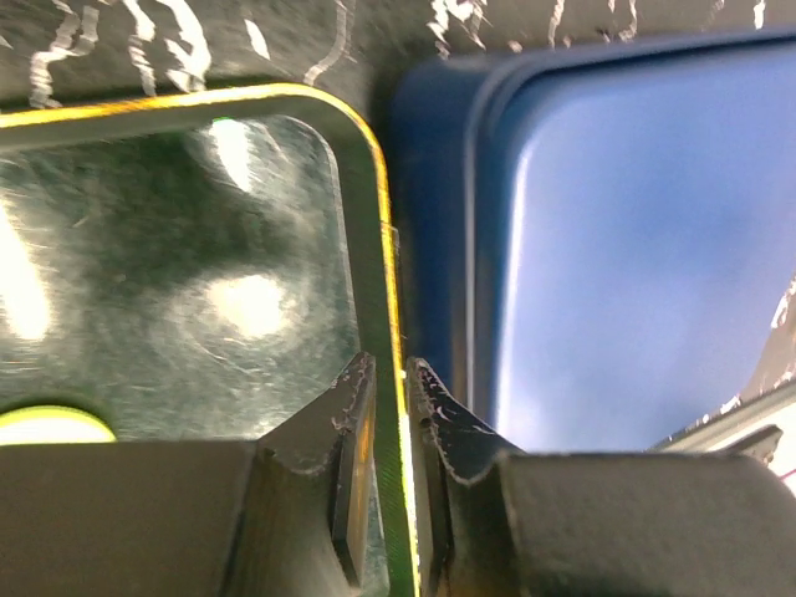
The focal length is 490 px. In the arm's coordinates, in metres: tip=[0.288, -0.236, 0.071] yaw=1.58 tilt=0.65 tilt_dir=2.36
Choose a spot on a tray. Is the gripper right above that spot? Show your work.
Tray: at (197, 268)
Going straight down, the gripper lands at: (326, 298)
Error right in the picture ≈ -0.047 m
Error up in the picture ≈ 0.020 m
Picture right, in the arm's axes = (cos(yaw), sin(yaw)) = (cos(1.58), sin(1.58)) = (-0.009, 1.000)
Picture up, in the arm's axes = (-sin(yaw), cos(yaw)) = (-1.000, -0.009)
Move = error right · picture right + error up · picture up = -0.047 · (-0.009, 1.000) + 0.020 · (-1.000, -0.009) = (-0.020, -0.047) m
Target = tip + move = (0.288, -0.236) + (-0.020, -0.047) = (0.268, -0.283) m
Length of the move = √((-0.020)² + (-0.047)²) = 0.051 m
Lined up (within 0.02 m)? 0.051 ≥ 0.02, so no
